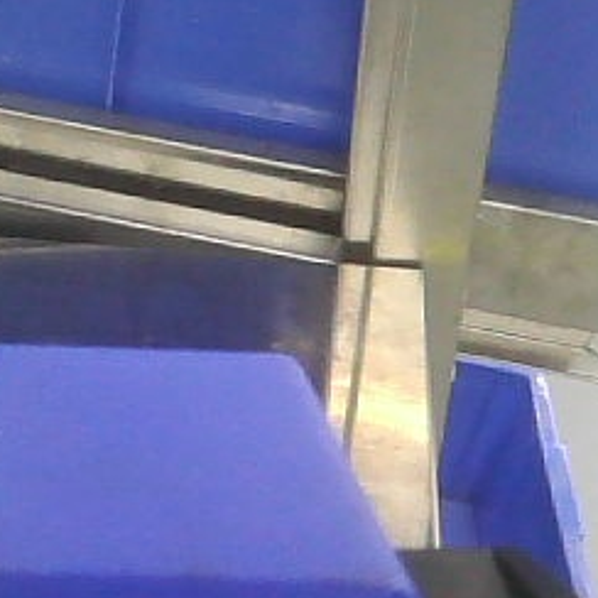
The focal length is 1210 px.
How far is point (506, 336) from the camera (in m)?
0.704
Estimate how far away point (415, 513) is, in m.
0.464
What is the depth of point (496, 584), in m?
0.113
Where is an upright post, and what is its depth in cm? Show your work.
Pixel: (435, 52)
Edge pixels: (352, 136), (488, 153)
Size in the image = √((488 - 352)² + (153 - 136)²) = 137 px
Actual size ≈ 6.5 cm
Depth = focal length · actual size / size in the image = 1210 · 6.5 / 137 = 57.4 cm
